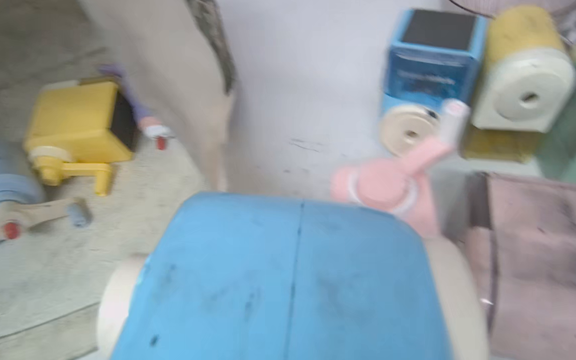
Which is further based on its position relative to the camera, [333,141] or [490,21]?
[333,141]

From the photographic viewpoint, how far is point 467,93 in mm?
232

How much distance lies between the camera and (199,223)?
7.6 centimetres

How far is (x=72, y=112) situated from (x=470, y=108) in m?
0.30

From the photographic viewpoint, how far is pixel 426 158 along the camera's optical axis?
18.4 cm

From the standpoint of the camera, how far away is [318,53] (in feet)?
1.25

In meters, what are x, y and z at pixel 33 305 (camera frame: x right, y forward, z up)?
(-0.178, 0.219, -0.082)

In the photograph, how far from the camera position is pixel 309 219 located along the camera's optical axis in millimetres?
78

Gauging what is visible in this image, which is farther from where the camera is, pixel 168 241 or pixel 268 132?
pixel 268 132

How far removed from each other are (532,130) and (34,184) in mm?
360

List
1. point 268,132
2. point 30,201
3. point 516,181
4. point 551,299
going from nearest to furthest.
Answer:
1. point 551,299
2. point 516,181
3. point 30,201
4. point 268,132

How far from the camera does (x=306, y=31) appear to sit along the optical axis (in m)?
0.41

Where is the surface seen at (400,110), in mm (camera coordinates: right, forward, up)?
(77, 243, 46)

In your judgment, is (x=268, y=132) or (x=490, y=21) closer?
(x=490, y=21)

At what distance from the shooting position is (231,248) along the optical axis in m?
0.07

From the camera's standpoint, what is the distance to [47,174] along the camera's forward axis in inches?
9.94

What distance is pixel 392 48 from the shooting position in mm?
225

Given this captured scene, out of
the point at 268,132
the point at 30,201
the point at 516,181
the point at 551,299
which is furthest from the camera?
the point at 268,132

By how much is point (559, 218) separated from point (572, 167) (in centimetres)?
6.9

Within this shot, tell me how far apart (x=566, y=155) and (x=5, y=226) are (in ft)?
1.27

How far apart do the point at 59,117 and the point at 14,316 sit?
14.1 centimetres

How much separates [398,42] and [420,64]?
2.0 centimetres

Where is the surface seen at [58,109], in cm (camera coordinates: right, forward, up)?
(-19.2, 26.1, 5.5)
